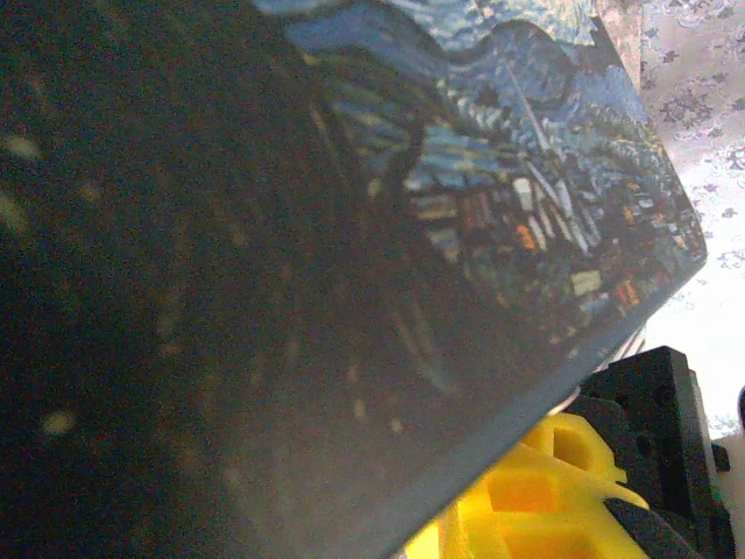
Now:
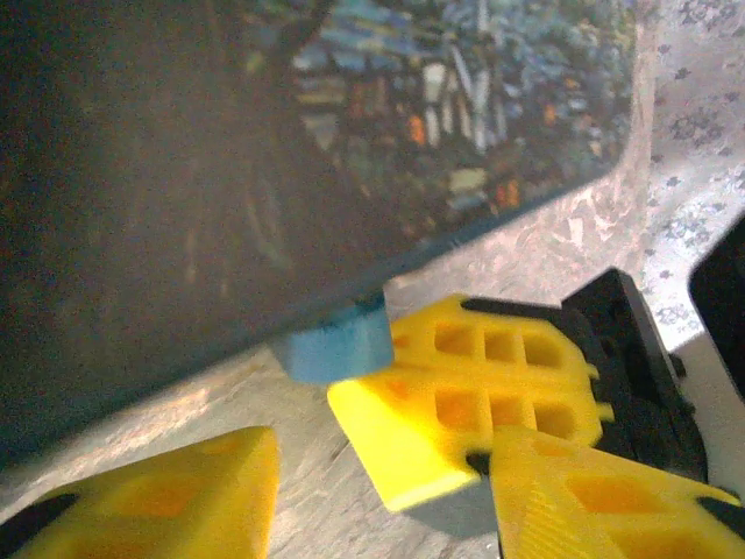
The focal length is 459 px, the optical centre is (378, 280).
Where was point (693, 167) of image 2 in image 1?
[683, 148]
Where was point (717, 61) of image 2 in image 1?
[704, 42]
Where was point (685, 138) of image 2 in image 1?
[674, 120]
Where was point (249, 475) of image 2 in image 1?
moved
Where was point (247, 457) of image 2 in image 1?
moved
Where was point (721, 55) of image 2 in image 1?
[707, 37]
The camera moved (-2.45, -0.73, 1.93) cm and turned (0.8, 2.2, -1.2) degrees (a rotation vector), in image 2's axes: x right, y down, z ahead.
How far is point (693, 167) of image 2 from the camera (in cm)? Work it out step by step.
Same point in image 1: (683, 148)
Lens distortion: small
Without the rotation = (683, 148) rotated by (-0.8, -2.2, 1.2) degrees = (660, 164)
Parallax in x = 660 - 693 = -33 px
Pixels from centre = 660 - 378 = 282 px
Depth = (focal length * move right - pixels from centre * move ahead) / parallax = (459 * (-2.45) - 282 * 1.93) / (-33) = (-1124.55 - 544.26) / (-33) = -1668.81 / (-33) = 50.6 cm
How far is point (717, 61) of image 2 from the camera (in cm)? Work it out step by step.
Same point in image 1: (704, 42)
Lens distortion: small
Without the rotation = (704, 42) rotated by (-0.8, -2.2, 1.2) degrees = (681, 63)
Parallax in x = 681 - 717 = -36 px
Pixels from centre = 681 - 378 = 303 px
Depth = (focal length * move right - pixels from centre * move ahead) / parallax = (459 * (-2.45) - 303 * 1.93) / (-36) = (-1124.55 - 584.79) / (-36) = -1709.34 / (-36) = 47.5 cm
